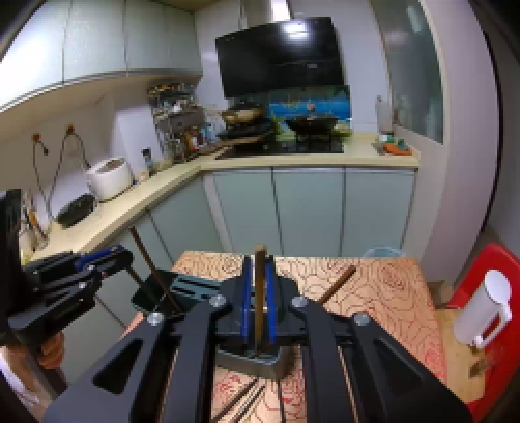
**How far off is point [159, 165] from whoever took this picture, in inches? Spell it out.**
forty-seven inches

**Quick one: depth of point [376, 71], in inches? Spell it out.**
thirty-seven inches

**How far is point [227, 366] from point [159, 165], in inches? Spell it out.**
forty-nine inches

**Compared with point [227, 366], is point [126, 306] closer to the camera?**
no

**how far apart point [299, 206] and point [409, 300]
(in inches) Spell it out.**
thirty-two inches

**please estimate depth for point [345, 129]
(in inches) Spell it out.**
forty-nine inches

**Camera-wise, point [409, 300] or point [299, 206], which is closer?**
point [409, 300]

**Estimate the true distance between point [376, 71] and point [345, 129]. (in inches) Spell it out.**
twenty inches

